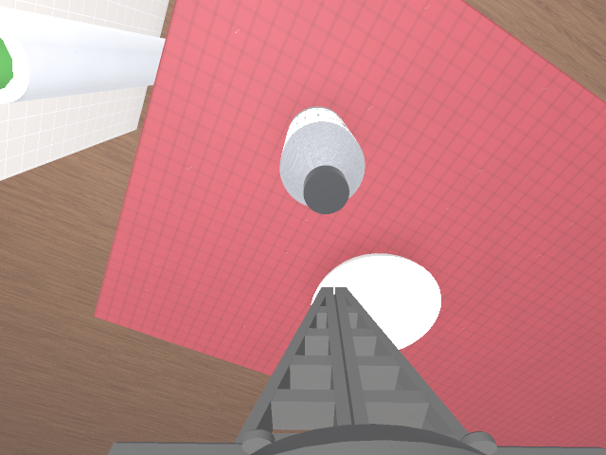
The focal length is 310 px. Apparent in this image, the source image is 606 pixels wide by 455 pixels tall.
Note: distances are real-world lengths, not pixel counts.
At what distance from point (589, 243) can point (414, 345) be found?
0.934ft

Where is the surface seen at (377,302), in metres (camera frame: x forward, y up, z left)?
(0.463, -0.113, -0.112)

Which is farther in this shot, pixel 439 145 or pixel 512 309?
pixel 512 309

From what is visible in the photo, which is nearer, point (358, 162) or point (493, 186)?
point (358, 162)

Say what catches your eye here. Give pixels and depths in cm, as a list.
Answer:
- bowl [390, 294]: 45.5 cm
- bottle [322, 154]: 21.6 cm

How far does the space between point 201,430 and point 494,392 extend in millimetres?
2102

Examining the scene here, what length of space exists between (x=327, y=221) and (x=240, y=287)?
0.547 ft

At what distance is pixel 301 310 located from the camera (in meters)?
0.476

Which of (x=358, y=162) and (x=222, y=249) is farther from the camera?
(x=222, y=249)

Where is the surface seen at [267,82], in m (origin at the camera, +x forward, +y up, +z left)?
(0.328, 0.154, 0.038)

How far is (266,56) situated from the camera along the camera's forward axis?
316 millimetres

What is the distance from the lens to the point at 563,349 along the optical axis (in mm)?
513

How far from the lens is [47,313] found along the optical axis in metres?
1.579

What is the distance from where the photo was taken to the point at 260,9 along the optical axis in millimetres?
298

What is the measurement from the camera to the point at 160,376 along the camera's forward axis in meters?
1.805

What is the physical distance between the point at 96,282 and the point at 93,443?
1461mm

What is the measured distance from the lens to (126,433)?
81.83 inches

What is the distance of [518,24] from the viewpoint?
993 mm
